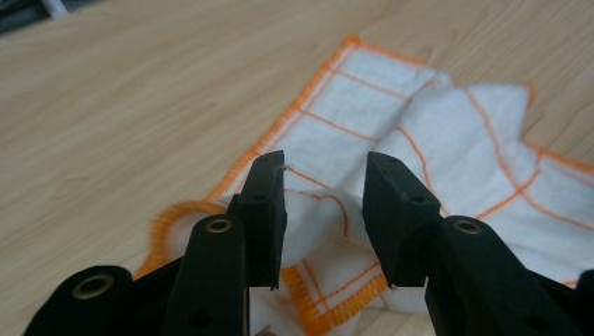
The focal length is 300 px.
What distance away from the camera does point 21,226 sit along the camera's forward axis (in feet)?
0.54

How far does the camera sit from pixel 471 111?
0.632ft

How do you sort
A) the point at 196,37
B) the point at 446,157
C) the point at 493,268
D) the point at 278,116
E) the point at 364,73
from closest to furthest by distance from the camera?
the point at 493,268
the point at 446,157
the point at 278,116
the point at 364,73
the point at 196,37

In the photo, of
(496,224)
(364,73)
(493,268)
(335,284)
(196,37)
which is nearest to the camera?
(493,268)

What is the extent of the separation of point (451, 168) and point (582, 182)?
73 millimetres

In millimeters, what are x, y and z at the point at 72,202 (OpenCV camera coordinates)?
(-128, 20, 172)

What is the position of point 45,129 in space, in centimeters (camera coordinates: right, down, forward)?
(-16.9, -2.6, 20.3)

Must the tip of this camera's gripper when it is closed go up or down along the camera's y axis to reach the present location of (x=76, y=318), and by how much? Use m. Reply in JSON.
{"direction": "down", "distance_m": 0.018}

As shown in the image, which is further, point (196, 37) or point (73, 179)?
point (196, 37)

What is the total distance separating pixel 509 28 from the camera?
0.844ft

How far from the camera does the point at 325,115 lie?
8.08 inches

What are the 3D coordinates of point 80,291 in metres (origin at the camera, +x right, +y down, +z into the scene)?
(-0.039, 0.023, 0.055)

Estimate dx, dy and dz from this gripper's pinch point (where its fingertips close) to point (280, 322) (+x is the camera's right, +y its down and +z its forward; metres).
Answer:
(-0.017, 0.062, 0.021)

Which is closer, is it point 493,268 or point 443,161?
point 493,268

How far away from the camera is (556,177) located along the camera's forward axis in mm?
177

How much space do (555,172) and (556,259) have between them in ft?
0.19

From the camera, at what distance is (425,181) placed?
0.17 metres

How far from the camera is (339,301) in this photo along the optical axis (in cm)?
13.6

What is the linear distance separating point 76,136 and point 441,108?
239mm

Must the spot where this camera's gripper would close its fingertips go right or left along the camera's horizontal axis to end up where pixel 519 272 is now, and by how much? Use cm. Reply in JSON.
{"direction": "right", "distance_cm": 3.1}

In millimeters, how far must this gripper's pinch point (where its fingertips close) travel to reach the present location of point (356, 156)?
80

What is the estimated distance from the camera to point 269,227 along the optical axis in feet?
0.25

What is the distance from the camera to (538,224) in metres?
0.16

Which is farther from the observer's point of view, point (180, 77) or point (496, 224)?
point (180, 77)

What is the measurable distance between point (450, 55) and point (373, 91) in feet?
0.26

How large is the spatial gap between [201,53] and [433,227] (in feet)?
0.75

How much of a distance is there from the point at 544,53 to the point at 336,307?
25.7 cm
